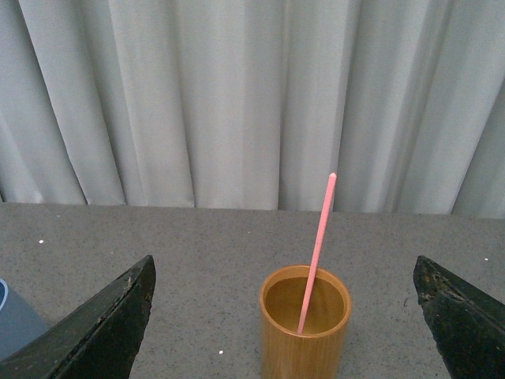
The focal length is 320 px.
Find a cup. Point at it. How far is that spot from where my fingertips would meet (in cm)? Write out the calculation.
Where the fingertips would meet: at (277, 263), depth: about 10.0 cm
Cup: at (309, 354), depth: about 26.4 cm
Forward = object depth - fingertip depth = 26.4 - 10.0 = 16.4 cm
Right of the fingertips: about 4.0 cm
Down from the fingertips: about 11.4 cm
Total distance = sqrt(forward^2 + right^2 + down^2) = sqrt(16.4^2 + 4.0^2 + 11.4^2) = 20.4 cm
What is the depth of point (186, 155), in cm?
59.4
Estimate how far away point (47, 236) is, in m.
0.562
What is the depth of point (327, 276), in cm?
31.0
